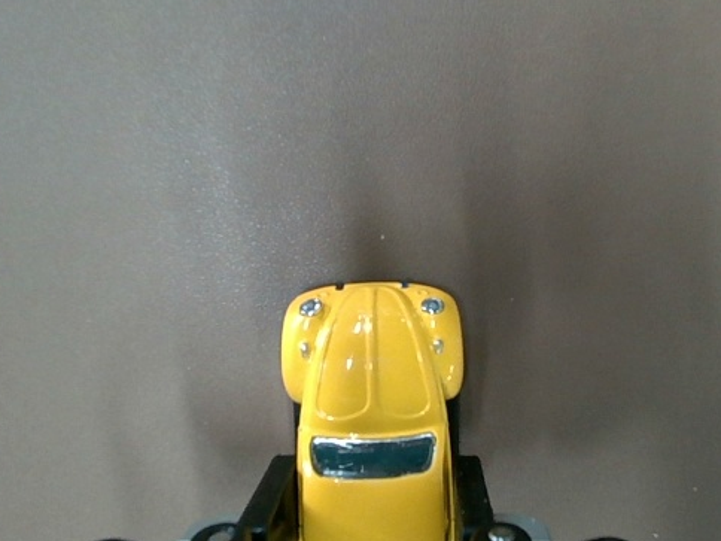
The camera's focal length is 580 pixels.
**Question:** What's the camera depth reading for the surface at (x=525, y=32) (mm)?
**Answer:** 150 mm.

**Question:** Where along the depth axis is the surface at (x=601, y=421), counting from the camera (mm)?
**Answer:** Its depth is about 162 mm.

**Question:** How far is the car at (x=371, y=428) from where the picture was taken (mm)?
**Answer:** It's 135 mm away.

